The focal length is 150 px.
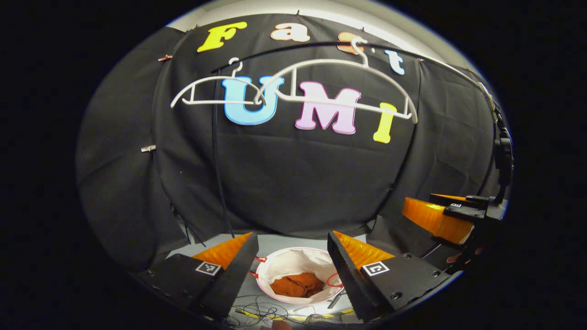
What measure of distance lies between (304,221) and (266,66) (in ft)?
3.77

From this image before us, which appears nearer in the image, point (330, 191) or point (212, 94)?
point (212, 94)

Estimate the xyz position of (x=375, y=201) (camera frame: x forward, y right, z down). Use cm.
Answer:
(101.6, 65.1, 30.0)

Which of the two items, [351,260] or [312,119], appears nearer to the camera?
[351,260]

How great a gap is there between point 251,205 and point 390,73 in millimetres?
1359

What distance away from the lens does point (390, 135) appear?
803 millimetres

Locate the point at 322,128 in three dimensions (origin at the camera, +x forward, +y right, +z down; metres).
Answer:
(0.738, 0.150, -0.242)

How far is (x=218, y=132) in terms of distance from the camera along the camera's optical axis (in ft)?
2.31

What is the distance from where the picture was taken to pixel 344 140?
30.55 inches

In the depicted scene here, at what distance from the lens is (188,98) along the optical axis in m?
0.58

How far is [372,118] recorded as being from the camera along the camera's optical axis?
72.9 centimetres

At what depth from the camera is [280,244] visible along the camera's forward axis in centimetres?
106.0

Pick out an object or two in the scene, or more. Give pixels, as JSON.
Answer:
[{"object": "hangers", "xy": [293, 92]}, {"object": "orange clothes", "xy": [297, 284]}, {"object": "white hamper", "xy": [280, 262]}]

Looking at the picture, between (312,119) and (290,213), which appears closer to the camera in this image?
(312,119)

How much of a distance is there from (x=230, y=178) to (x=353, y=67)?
105.3 centimetres

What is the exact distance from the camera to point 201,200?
35.58 inches

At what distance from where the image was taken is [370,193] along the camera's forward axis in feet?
3.18

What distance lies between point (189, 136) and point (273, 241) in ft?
3.58
